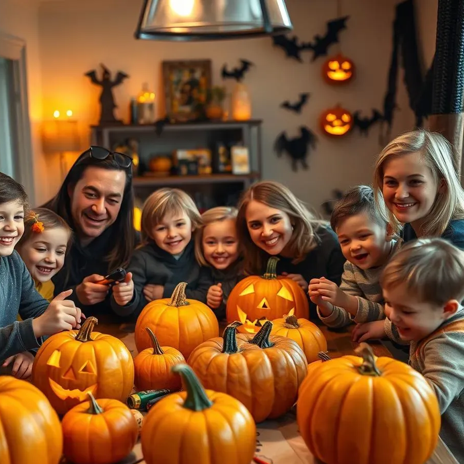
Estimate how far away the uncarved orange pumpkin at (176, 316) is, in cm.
179.4
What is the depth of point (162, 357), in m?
1.50
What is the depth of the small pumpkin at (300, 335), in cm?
166.2
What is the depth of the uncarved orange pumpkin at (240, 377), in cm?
135.8
